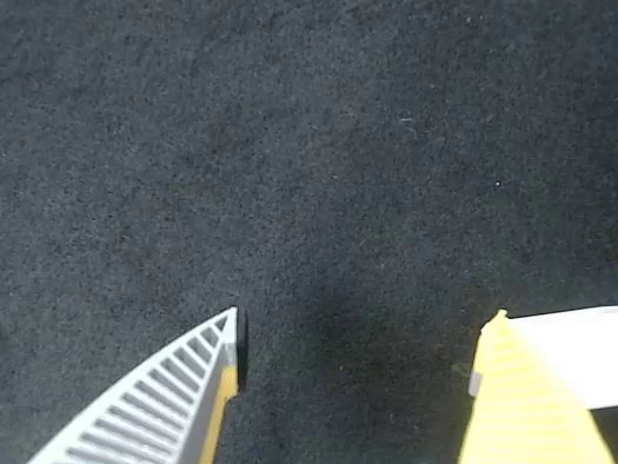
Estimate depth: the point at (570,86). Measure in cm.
Roughly 15.6 cm from the viewpoint.

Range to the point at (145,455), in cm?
It's roughly 8.2 cm from the lens.

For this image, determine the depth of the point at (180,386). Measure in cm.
The depth is 9.9 cm.

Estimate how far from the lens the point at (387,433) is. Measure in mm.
Looks like 150 mm.

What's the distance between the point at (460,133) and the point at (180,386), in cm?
Close to 10.4 cm.

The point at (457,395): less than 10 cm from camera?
No

